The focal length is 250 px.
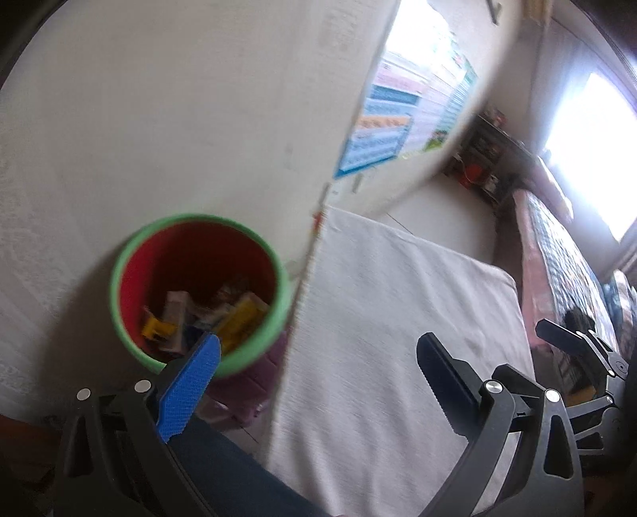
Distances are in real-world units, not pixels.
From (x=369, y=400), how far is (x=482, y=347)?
0.823 feet

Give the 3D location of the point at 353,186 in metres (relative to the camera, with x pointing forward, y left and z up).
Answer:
(0.760, -0.113, 0.264)

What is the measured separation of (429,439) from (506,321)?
1.091 ft

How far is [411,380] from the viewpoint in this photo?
0.958 ft

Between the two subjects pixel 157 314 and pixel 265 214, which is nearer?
pixel 157 314

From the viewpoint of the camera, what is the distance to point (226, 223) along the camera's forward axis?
0.34 meters

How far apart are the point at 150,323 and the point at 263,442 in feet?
0.73

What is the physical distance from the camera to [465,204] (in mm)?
1732

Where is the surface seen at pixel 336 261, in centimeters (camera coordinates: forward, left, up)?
(38.3, -2.8, 1.0)

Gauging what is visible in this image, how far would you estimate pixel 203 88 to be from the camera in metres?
0.21

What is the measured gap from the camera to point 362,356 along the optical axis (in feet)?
0.98

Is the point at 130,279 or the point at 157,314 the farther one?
the point at 157,314

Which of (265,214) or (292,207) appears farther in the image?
(292,207)

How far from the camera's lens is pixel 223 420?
53.2cm

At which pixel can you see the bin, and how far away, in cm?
[198, 294], 43.5 cm

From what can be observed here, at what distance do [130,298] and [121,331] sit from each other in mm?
83

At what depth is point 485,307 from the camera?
418 millimetres

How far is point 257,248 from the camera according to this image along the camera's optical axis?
341mm
